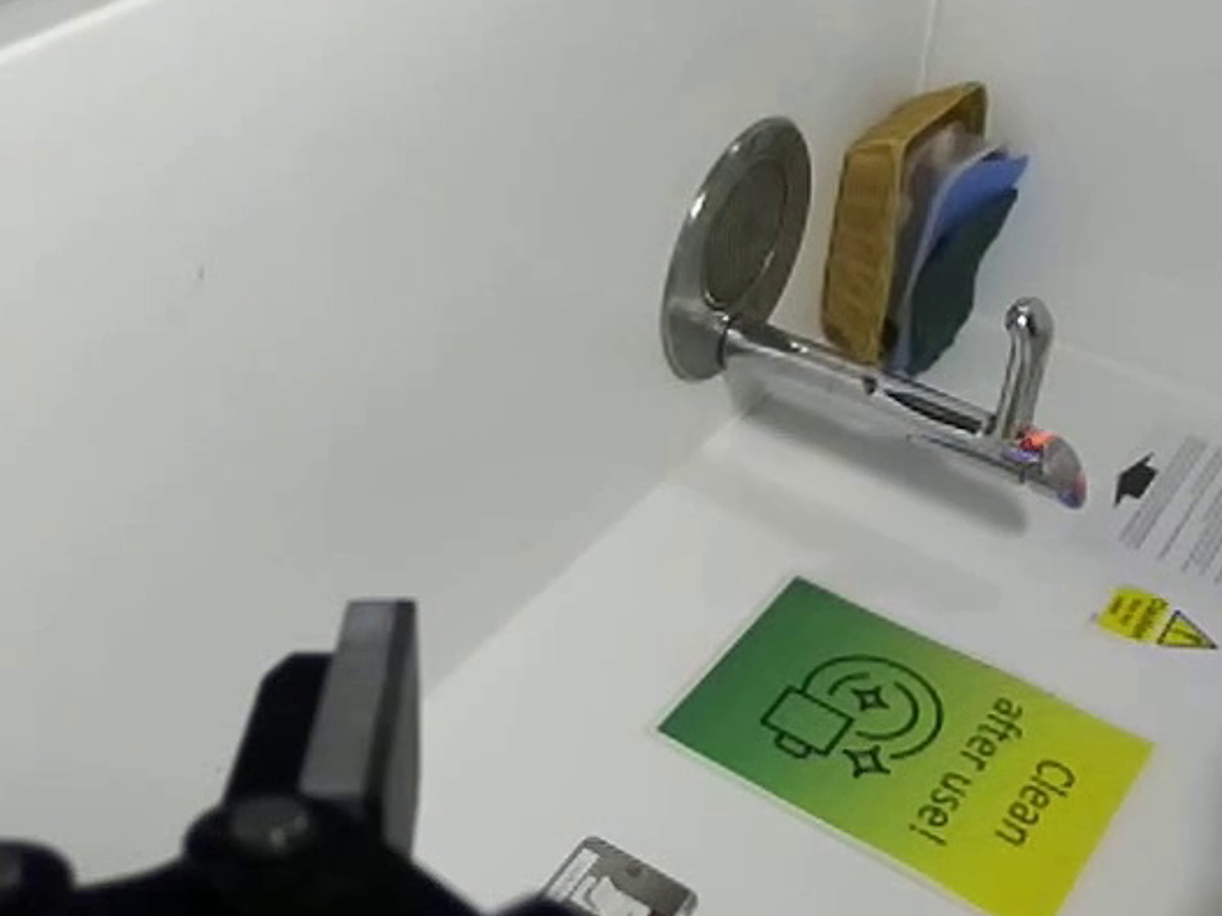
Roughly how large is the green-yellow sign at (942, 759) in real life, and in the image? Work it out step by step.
Physical size ≈ 28.6 cm
Edges: (734, 645), (1096, 844)
Size in the image = √((1096 - 734)² + (844 - 645)²) = 413 px
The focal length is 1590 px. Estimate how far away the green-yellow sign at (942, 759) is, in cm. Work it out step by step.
Depth = focal length · physical size / size in the image = 1590 · 28.6 / 413 = 110.1 cm
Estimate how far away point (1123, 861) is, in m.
1.045
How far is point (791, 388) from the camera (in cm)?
141.2
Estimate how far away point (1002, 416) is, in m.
1.201
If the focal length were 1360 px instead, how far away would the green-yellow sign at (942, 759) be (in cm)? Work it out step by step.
Depth = focal length · physical size / size in the image = 1360 · 28.6 / 413 = 94.2 cm
